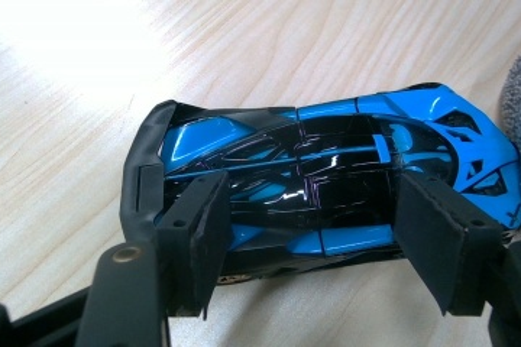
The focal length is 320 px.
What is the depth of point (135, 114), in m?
0.16
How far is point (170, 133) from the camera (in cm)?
11.9
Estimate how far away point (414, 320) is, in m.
0.12
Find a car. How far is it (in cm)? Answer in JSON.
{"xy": [314, 159], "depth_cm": 11.3}
